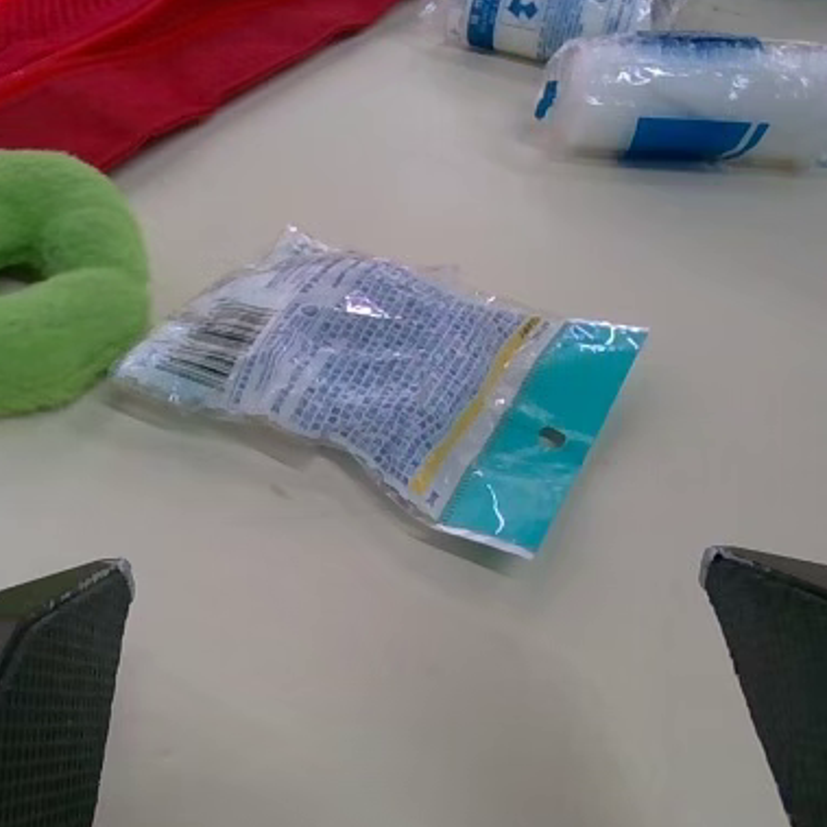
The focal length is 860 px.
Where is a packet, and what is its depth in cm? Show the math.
Position in the image: (382, 382)
Edges: (182, 316), (592, 447)
Span in the image = sqrt((592 - 182)^2 + (447 - 316)^2) = 430 px
Physical span ≈ 9.1 cm
Distance = focal length * physical span / span in the image = 860 * 9.1 / 430 = 18.2 cm
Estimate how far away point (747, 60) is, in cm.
24.5
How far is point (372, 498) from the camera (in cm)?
17.0
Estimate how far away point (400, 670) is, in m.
0.143
